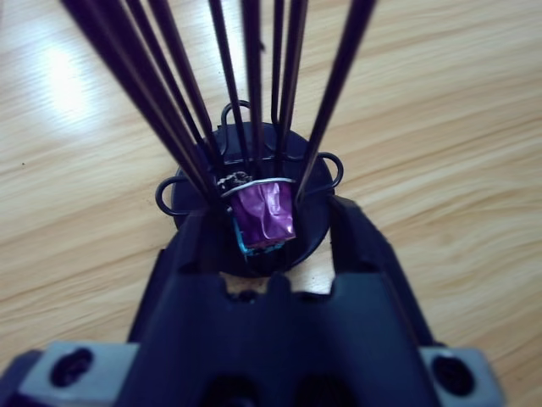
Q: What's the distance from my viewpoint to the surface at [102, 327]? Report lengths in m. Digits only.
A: 0.156
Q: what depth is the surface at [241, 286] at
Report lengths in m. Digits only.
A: 0.165
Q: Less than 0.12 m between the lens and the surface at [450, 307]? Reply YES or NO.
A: NO.
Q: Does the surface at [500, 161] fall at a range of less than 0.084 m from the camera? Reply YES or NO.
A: NO.
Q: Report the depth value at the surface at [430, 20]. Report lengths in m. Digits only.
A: 0.224
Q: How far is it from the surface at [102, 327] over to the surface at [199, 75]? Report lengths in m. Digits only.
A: 0.194
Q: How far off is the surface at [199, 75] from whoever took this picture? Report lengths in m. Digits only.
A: 0.202
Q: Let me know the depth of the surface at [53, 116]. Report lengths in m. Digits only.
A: 0.189
